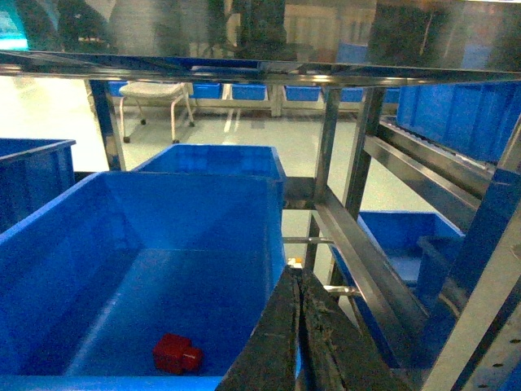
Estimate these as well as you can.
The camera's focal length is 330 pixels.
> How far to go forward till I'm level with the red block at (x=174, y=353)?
16.9 centimeters
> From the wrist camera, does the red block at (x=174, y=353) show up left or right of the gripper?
left
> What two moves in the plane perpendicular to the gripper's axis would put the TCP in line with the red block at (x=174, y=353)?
left 12.1 centimeters / down 28.4 centimeters
